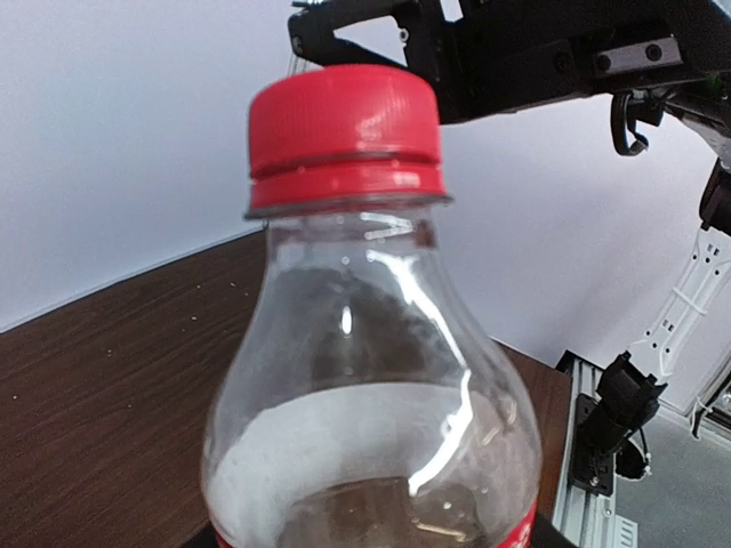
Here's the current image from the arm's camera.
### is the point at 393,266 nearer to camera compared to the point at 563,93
yes

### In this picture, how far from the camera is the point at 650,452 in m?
0.463 meters

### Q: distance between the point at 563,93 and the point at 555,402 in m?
0.546 meters

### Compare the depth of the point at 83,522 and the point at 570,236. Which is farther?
the point at 570,236

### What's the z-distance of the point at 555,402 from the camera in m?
0.542 meters

